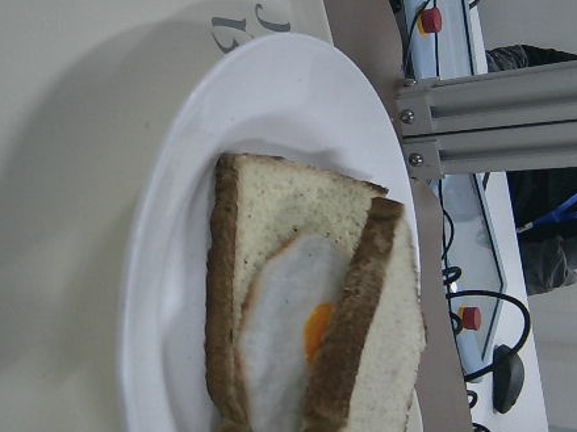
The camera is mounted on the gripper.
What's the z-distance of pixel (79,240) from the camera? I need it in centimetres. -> 19.3 centimetres
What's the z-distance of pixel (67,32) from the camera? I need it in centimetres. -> 19.0 centimetres
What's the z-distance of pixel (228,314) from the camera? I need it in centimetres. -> 23.4 centimetres
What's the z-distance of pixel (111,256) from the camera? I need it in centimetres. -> 20.4 centimetres
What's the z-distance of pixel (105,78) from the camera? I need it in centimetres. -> 20.3 centimetres
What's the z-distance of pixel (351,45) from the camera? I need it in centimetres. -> 37.1 centimetres
